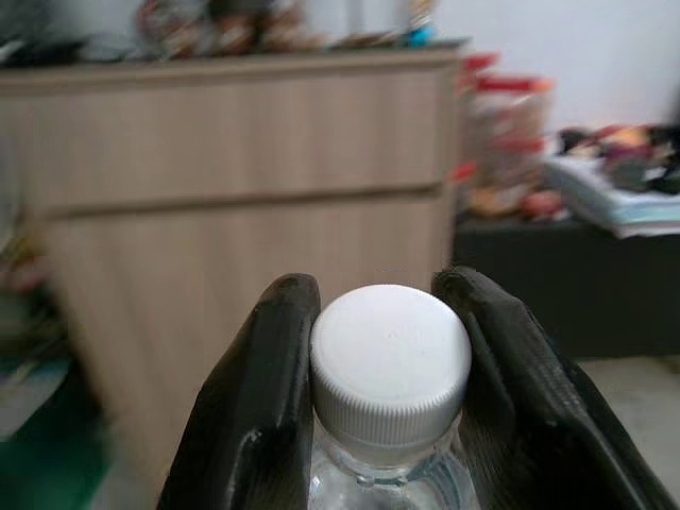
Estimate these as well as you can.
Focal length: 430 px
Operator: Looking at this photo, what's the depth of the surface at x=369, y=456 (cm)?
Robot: Approximately 7.5 cm
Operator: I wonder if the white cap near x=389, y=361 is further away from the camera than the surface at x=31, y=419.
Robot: No
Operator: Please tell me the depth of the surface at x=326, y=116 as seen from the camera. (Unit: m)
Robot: Approximately 0.577 m
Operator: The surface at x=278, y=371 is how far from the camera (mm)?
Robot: Approximately 63 mm
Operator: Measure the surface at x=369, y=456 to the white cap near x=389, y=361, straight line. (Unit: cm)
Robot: Approximately 1.8 cm
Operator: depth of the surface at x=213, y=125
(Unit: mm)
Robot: Approximately 578 mm
